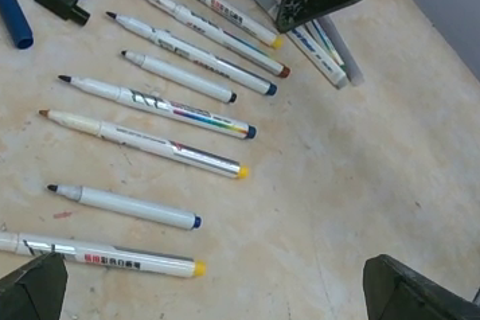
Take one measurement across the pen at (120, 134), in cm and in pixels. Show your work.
Physical size ≈ 13.4 cm
Edges: (39, 110), (248, 173)
Size in the image = √((248 − 39)² + (173 − 110)²) = 218 px
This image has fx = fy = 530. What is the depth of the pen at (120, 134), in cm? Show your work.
Distance = focal length × physical size / size in the image = 530 × 13.4 / 218 = 32.6 cm
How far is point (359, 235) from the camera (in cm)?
38.7
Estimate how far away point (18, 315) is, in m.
0.115
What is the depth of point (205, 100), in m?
0.365
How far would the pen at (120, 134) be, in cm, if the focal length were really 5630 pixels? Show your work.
Distance = focal length × physical size / size in the image = 5630 × 13.4 / 218 = 346.1 cm
